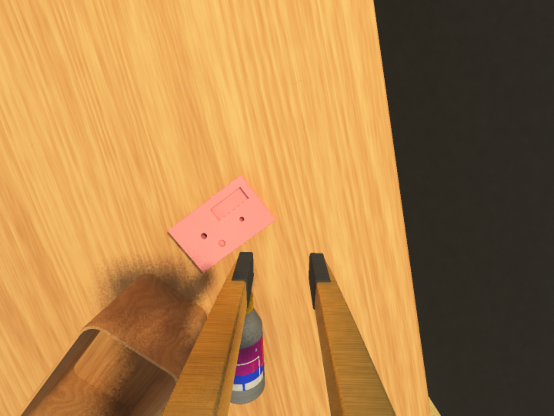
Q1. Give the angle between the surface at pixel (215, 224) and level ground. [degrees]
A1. 1

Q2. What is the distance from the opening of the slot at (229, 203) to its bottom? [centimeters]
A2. 0.4

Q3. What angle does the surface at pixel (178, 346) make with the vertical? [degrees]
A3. 0

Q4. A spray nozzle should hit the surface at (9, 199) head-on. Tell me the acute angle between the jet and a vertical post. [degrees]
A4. 0

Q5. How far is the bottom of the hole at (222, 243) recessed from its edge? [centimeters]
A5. 0.3

